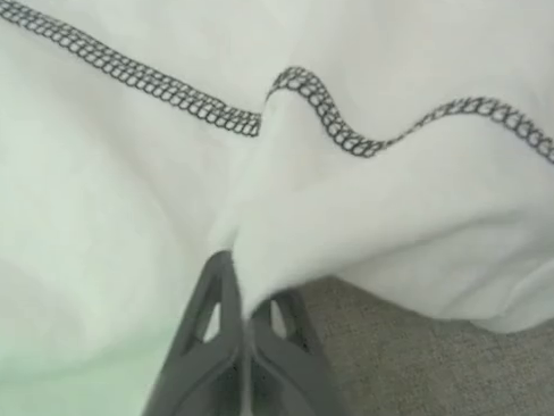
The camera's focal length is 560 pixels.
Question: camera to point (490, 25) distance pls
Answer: 0.182 m.

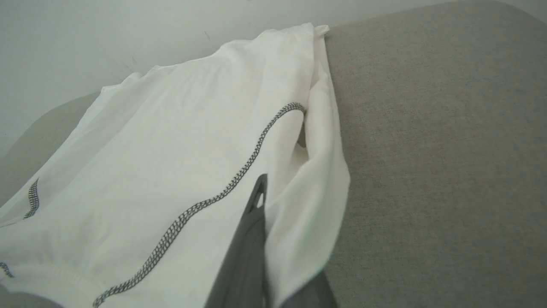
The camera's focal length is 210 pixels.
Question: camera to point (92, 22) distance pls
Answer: 0.477 m.

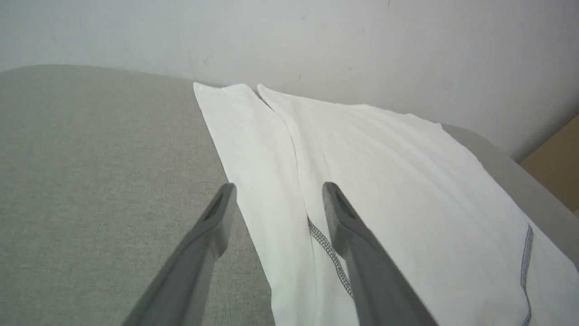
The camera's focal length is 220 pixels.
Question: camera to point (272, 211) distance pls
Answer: 0.216 m.

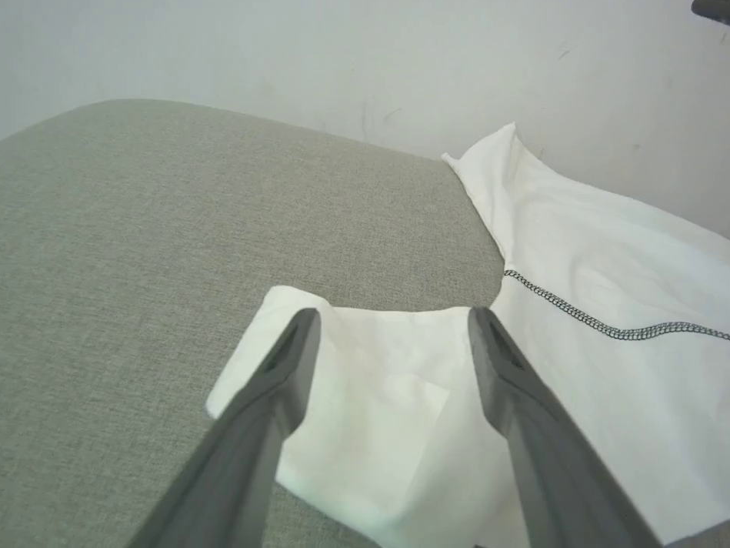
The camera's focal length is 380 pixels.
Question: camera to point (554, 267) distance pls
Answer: 0.250 m.

